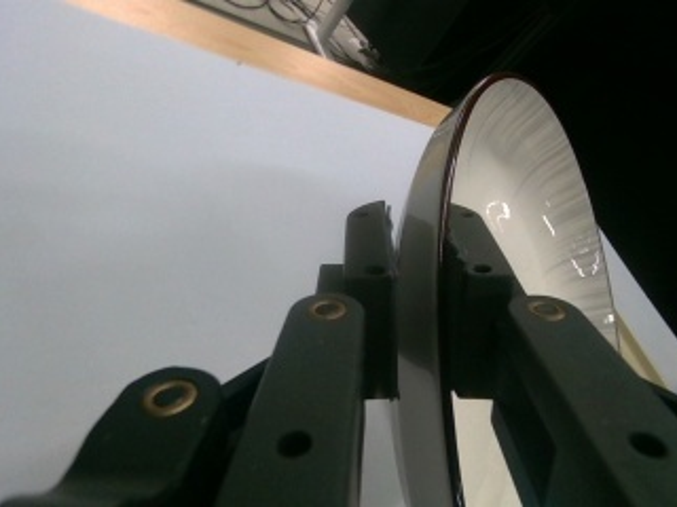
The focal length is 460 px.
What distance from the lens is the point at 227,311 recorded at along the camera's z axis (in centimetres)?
24.0

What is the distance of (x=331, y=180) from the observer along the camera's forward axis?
362 millimetres

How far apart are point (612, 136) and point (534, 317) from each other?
1323 millimetres

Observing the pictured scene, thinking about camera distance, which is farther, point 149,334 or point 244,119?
point 244,119

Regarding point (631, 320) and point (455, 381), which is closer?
point (455, 381)

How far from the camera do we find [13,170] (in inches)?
8.87

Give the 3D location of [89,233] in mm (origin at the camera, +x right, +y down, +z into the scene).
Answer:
(-117, -10, 228)

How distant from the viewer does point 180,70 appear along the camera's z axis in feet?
1.106

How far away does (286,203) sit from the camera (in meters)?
0.316

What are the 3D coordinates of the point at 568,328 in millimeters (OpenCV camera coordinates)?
(36, 12, 70)

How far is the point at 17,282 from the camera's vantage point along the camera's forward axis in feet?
0.654

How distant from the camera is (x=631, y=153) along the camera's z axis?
44.22 inches

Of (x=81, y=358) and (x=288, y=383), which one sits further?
(x=81, y=358)

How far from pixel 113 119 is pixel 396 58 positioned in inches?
64.43

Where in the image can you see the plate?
(521, 201)

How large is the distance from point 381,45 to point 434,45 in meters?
0.350

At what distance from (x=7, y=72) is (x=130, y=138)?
6.3cm

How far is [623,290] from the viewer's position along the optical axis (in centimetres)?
62.5
